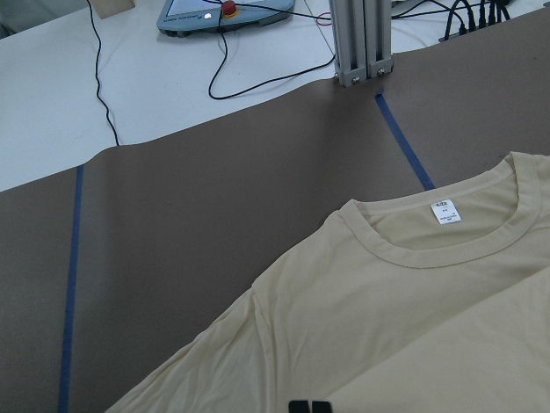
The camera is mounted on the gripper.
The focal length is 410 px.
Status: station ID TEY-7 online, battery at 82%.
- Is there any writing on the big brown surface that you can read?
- No, none visible
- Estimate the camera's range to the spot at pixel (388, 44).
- 47.6 centimeters.
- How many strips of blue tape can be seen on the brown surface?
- Two
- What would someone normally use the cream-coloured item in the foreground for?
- It is a shirt, normally worn on the upper body as clothing.
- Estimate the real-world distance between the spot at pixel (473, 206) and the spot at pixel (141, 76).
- 68.2 centimeters.
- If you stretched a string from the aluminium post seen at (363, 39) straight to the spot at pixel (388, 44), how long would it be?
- 3.5 centimeters.
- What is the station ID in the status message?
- The station ID is TEY-7.
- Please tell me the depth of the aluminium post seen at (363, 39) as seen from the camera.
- 46.2 centimeters.
